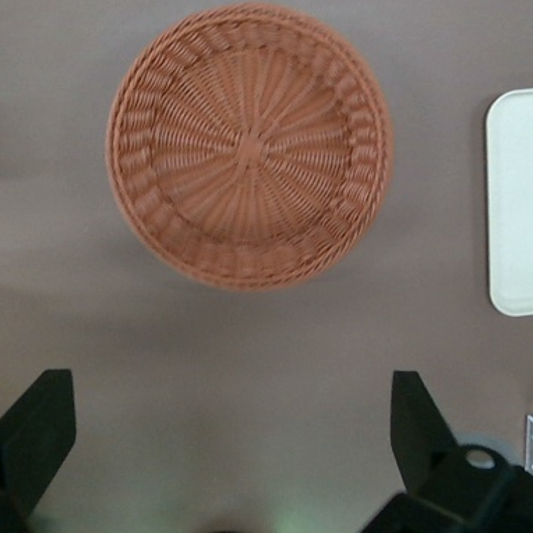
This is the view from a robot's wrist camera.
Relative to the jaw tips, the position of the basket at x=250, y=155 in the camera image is higher.
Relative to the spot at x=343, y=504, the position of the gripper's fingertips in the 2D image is higher.
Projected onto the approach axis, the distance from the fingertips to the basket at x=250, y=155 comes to 0.45 meters.
